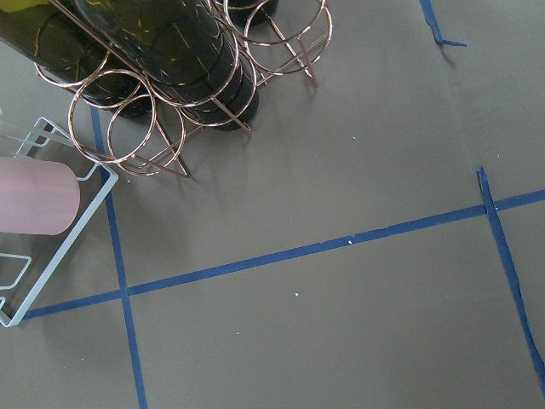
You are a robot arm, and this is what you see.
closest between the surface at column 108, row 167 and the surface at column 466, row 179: The surface at column 466, row 179.
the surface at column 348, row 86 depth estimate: 42.5 cm.
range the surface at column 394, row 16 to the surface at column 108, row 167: 36.3 cm.
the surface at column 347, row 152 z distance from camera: 41.8 cm.
